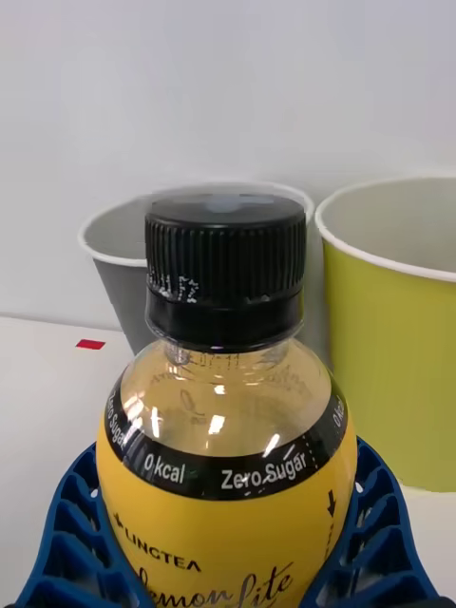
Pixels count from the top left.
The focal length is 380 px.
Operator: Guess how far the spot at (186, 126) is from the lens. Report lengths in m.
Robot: 0.382 metres.
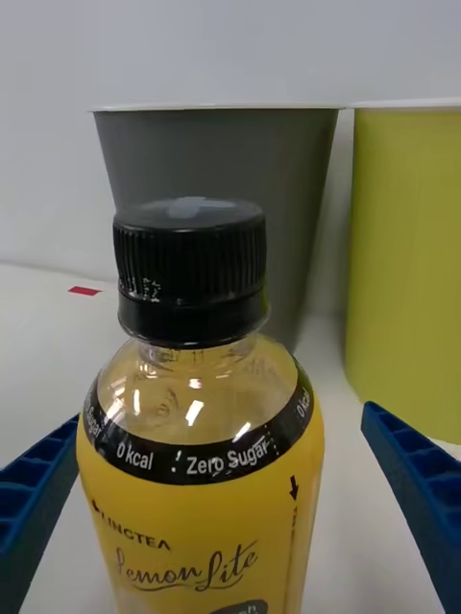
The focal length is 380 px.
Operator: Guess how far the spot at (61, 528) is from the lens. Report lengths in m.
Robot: 0.228 metres.
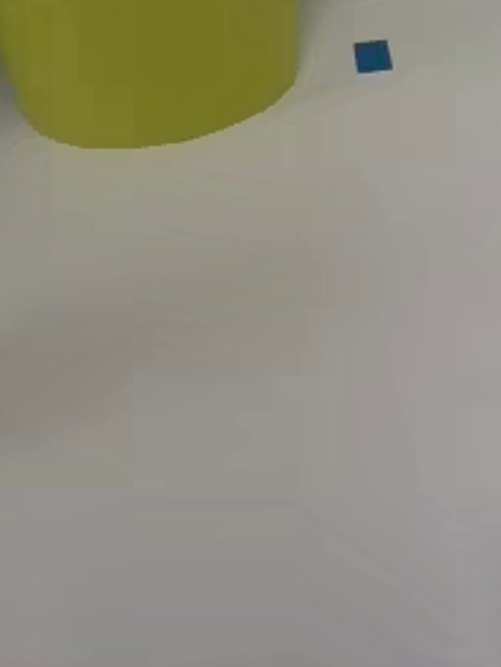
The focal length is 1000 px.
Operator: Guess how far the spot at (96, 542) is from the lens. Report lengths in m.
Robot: 0.306 metres.
